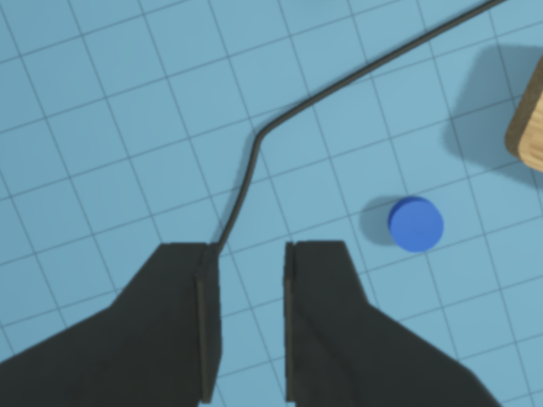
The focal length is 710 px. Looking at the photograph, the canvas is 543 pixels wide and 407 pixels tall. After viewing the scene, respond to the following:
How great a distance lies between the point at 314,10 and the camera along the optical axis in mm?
349

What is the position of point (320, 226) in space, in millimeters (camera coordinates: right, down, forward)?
(26, 12, 378)

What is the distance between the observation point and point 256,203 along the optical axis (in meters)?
0.38

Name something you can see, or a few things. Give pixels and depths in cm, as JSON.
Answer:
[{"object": "cap", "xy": [415, 223], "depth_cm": 36.5}]

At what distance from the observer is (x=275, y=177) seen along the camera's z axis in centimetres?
37.1

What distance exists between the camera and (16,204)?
37.8cm

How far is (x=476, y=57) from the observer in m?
0.35

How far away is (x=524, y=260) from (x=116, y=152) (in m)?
0.22

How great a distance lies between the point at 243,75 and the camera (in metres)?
0.36

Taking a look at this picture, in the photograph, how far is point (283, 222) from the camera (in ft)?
1.24

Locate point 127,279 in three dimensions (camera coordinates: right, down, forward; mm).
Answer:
(-77, 40, 388)

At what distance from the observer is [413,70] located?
0.35 m
